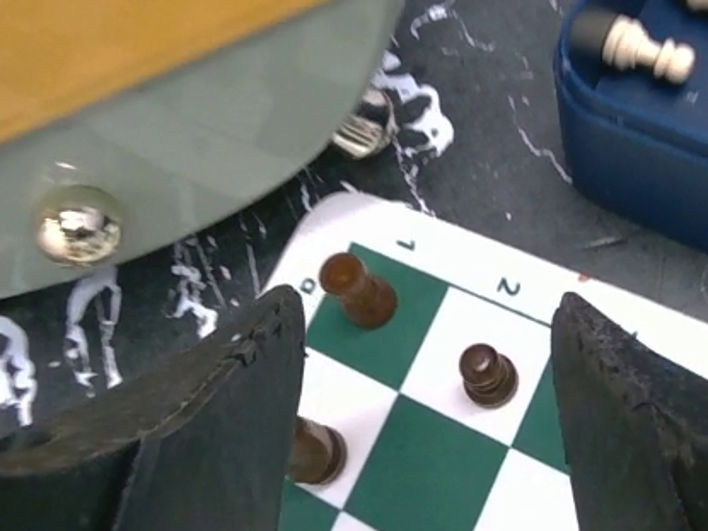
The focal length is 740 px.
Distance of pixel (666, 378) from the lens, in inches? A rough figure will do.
4 inches or so.
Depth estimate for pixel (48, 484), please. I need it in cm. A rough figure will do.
6 centimetres or so.
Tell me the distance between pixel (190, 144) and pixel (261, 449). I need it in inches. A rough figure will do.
Straight line: 4 inches.
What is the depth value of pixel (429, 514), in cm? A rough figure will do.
Somewhere near 21 centimetres.
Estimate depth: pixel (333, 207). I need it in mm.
It's roughly 253 millimetres from the lens.
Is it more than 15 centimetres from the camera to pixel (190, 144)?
Yes.
